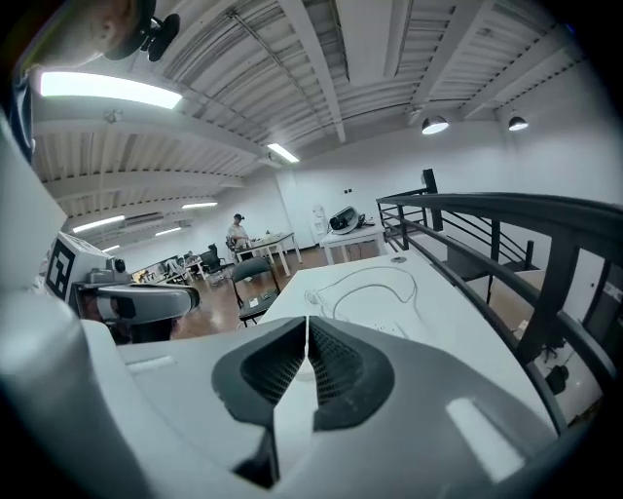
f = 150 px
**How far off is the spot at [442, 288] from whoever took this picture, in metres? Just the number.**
0.317

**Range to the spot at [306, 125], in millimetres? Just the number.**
2566

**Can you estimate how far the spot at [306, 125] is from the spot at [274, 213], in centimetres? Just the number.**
253.2

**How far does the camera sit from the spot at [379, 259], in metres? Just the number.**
0.638

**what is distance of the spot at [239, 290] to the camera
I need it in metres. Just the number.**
2.974

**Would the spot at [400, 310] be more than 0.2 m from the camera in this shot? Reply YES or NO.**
YES

